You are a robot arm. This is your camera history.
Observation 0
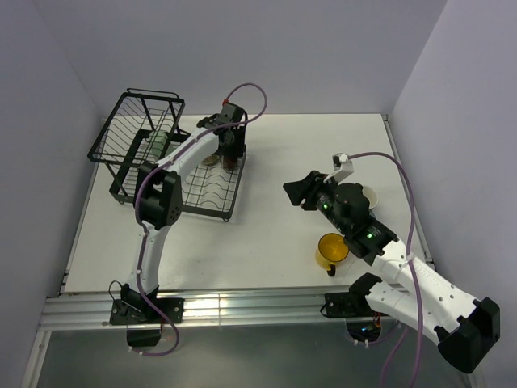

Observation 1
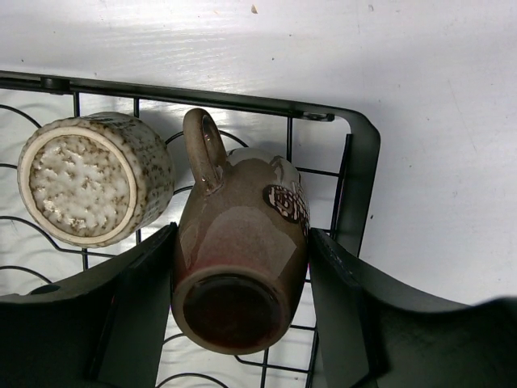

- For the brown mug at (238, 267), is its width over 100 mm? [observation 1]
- no
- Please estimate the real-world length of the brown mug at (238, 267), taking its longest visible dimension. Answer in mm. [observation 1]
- 93 mm
